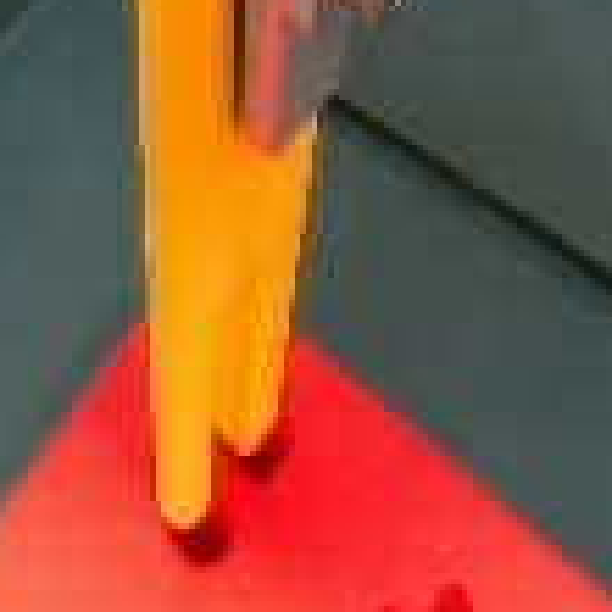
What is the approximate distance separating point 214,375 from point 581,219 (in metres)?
0.201

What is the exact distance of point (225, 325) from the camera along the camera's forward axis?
19.9 centimetres

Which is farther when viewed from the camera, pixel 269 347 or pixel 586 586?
pixel 586 586

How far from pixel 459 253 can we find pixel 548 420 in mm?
61

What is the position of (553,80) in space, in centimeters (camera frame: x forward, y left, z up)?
(35.0, -9.6, 6.7)

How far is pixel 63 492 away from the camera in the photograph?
244 mm

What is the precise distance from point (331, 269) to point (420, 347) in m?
0.041

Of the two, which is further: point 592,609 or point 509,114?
point 509,114

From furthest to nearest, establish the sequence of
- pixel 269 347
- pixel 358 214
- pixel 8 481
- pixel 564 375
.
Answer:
pixel 358 214
pixel 564 375
pixel 8 481
pixel 269 347

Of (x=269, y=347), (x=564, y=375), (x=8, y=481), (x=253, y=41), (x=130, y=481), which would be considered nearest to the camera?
(x=253, y=41)

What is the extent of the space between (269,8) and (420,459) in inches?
6.11

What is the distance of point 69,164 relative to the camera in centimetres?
35.9

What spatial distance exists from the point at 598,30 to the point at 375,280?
11.0cm

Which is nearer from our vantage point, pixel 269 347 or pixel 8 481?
pixel 269 347

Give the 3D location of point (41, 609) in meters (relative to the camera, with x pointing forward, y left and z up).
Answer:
(0.229, 0.071, -0.061)

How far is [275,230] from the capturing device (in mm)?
183

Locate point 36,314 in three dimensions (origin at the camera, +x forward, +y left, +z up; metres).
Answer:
(0.326, 0.104, -0.003)

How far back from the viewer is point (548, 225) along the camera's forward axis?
35.9 centimetres

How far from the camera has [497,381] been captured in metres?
0.335

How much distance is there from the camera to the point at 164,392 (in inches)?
7.53

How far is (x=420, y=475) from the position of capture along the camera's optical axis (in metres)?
0.259

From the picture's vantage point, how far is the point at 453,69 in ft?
1.193

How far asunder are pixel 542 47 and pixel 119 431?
204 mm
